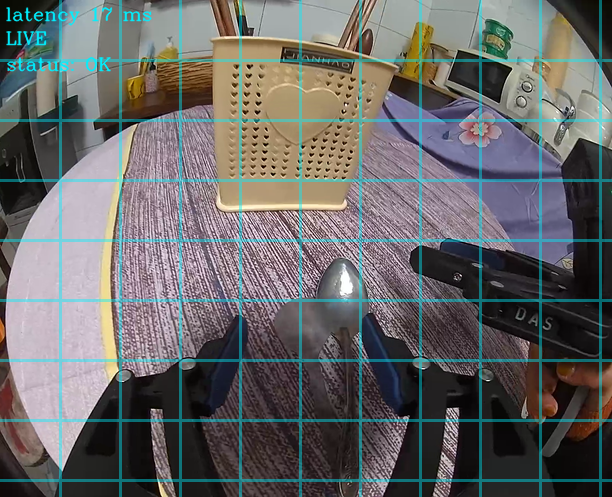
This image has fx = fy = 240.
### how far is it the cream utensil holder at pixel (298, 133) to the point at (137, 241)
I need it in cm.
Best guess: 16.3 cm.

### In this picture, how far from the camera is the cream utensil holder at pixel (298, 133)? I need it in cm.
It's 16.6 cm away.

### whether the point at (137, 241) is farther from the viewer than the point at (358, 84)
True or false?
true

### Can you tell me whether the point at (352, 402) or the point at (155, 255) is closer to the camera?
The closer one is the point at (352, 402).

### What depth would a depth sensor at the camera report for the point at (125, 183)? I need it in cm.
Somewhere near 21.7 cm.

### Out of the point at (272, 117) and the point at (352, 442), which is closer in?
It's the point at (352, 442).

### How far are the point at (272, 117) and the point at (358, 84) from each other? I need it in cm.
About 7.0 cm, straight-line.

